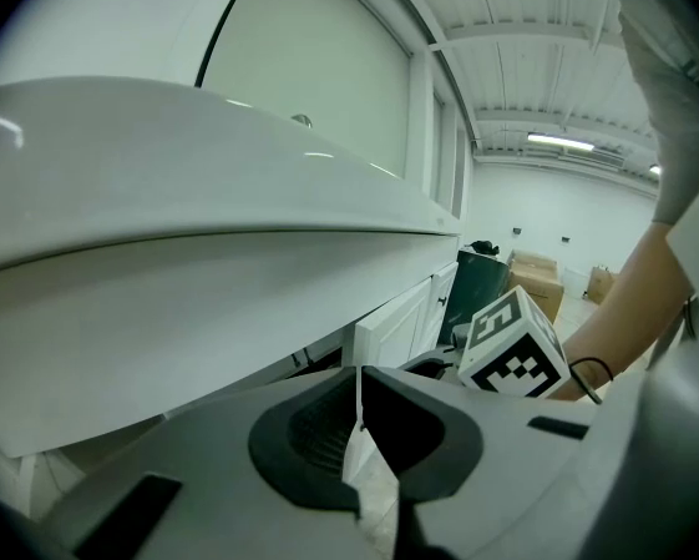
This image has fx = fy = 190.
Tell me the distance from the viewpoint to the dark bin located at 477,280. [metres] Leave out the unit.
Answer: 0.779
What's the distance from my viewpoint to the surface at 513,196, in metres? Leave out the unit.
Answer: 2.964
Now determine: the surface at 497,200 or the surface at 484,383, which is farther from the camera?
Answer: surface at 497,200
